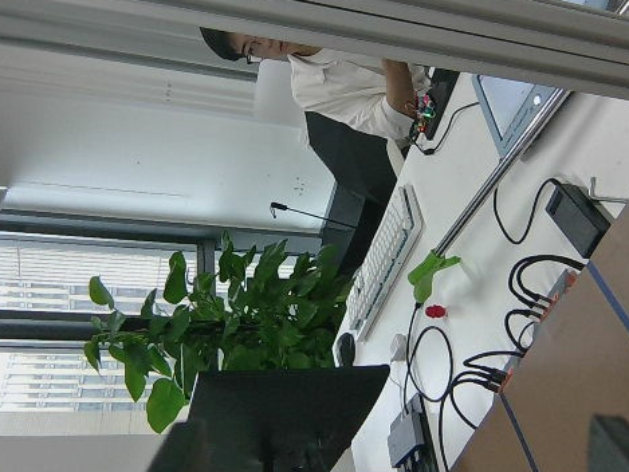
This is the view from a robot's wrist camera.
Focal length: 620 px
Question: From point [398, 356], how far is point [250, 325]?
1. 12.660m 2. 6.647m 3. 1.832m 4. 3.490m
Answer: 3.

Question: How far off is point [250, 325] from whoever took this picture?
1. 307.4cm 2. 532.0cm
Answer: 1.

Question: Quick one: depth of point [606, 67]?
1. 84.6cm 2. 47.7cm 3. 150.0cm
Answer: 2.

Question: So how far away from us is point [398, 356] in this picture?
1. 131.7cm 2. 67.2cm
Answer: 1.

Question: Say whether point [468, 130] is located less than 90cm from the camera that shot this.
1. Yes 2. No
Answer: 2.

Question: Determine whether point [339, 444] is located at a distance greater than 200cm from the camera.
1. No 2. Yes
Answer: 1.

